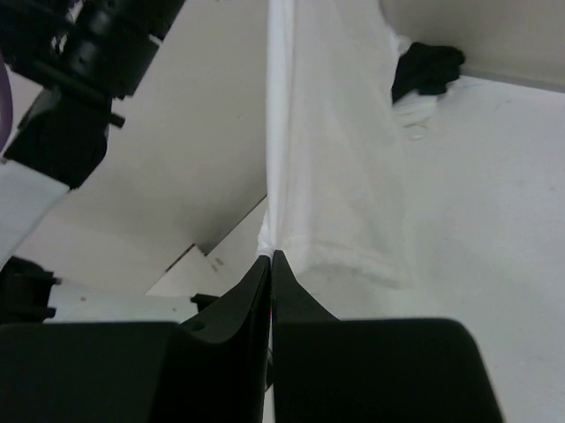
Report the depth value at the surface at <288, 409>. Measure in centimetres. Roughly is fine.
3 centimeters.

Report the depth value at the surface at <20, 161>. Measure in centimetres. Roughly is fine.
27 centimeters.

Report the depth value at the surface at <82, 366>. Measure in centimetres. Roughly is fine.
3 centimeters.

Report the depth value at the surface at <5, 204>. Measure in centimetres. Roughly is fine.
29 centimeters.

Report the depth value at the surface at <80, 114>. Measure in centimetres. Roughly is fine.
26 centimeters.

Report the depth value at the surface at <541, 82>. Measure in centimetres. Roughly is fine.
66 centimeters.

